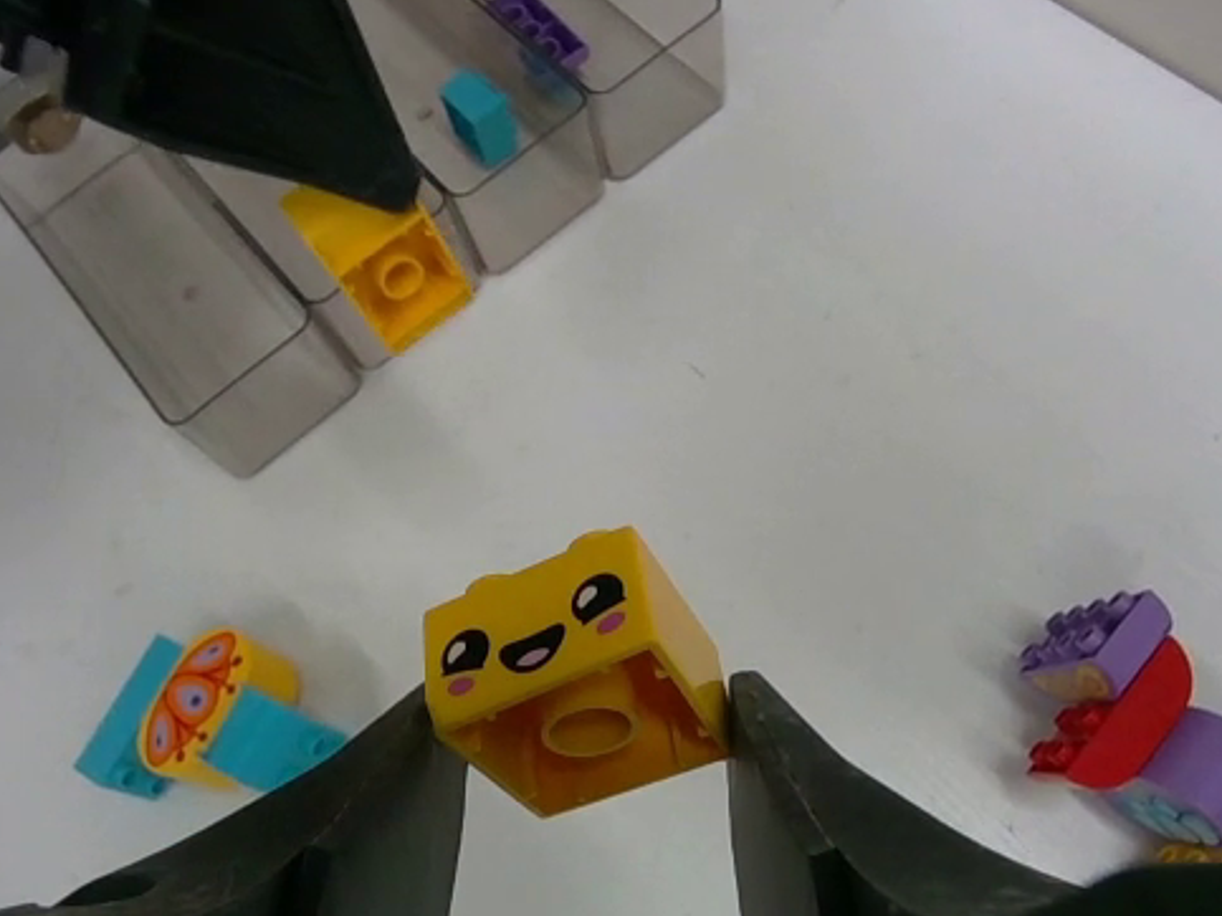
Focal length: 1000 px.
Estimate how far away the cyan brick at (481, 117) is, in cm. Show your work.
Actual size ≈ 3.1 cm
Opposite edges: (457, 133), (509, 101)
Size in the image = √((509 - 457)² + (133 - 101)²) = 61 px
Distance = focal length · actual size / size in the image = 1000 · 3.1 / 61 = 50.8 cm
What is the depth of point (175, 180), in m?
0.540
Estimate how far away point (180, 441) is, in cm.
48.7
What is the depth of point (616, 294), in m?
0.480
